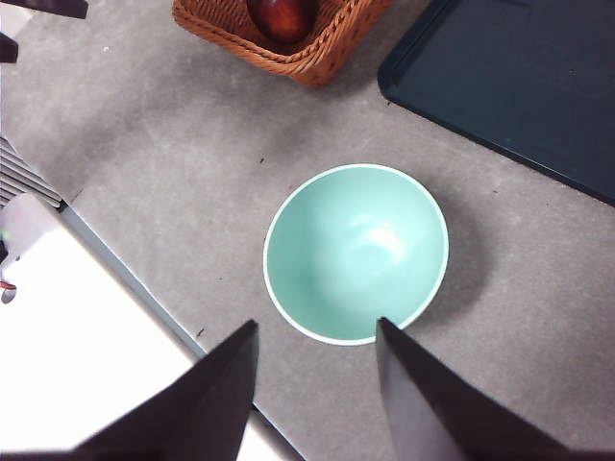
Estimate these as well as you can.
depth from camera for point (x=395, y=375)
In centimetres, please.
9.9

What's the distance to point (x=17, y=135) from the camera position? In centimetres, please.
53.4

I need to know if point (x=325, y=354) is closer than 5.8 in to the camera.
No

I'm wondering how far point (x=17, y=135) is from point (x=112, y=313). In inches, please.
12.0

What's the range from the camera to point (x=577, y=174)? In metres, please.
0.293

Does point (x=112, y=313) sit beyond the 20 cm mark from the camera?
Yes

